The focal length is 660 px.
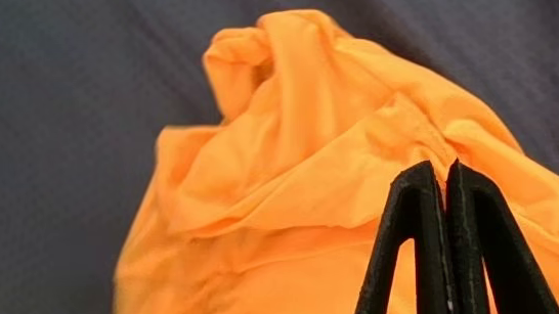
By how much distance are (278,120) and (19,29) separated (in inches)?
8.97

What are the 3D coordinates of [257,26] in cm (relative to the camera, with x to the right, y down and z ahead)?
(-1.2, -7.9, 41.8)

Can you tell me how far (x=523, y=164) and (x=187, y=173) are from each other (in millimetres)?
182

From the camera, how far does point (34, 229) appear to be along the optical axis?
18.05 inches

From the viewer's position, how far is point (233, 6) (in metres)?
0.428

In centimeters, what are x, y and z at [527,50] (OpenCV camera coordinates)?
(13.4, -5.8, 34.7)

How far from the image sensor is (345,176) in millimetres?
341

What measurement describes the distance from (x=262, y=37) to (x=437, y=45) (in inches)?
3.85

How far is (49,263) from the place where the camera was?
44.9cm

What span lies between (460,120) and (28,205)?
29.1 cm

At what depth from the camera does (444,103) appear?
34.1cm

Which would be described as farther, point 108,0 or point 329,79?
point 108,0

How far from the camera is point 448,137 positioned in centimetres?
33.5

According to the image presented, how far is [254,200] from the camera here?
35.3 centimetres

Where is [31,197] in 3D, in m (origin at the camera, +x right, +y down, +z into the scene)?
(-0.161, 0.028, 0.464)

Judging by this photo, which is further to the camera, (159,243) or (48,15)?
(48,15)

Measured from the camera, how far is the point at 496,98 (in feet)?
1.144

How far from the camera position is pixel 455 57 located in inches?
14.29

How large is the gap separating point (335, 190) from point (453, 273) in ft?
0.791

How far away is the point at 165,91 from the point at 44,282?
14.6cm
